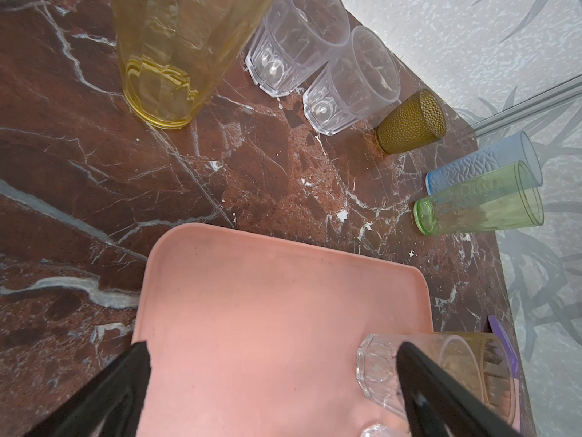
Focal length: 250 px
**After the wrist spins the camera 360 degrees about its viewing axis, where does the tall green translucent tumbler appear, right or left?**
right

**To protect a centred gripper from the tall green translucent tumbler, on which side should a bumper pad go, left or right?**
right

